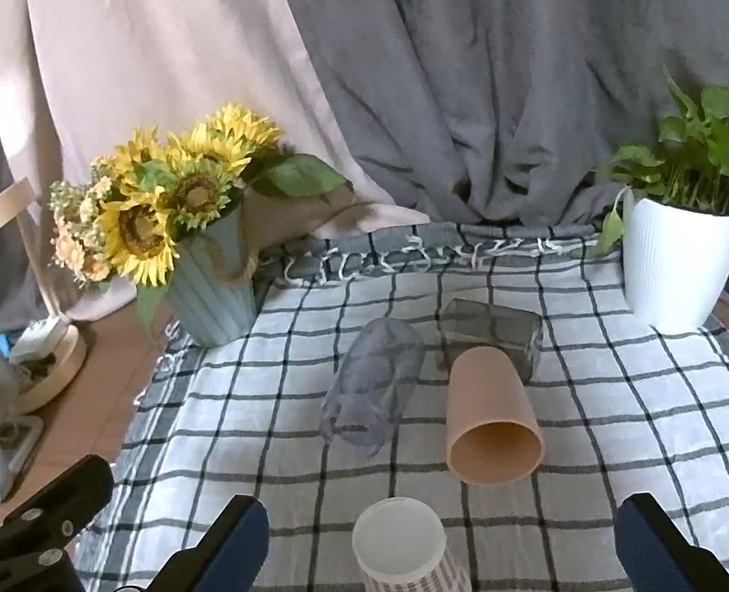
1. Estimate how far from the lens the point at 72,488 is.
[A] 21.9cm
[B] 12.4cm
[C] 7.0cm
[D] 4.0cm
B
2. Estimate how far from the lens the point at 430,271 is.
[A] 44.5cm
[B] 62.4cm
B
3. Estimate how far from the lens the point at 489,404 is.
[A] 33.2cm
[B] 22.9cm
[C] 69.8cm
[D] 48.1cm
A
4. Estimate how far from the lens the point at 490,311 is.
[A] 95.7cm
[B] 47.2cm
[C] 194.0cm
B
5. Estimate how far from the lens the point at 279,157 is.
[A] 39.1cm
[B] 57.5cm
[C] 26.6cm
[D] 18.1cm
B
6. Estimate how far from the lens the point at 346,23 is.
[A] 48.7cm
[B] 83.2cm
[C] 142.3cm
A
